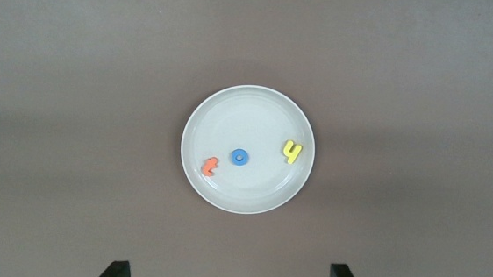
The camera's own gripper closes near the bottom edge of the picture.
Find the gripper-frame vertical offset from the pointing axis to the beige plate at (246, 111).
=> Up: 7.3cm
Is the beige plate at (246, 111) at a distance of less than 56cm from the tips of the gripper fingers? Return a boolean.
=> True
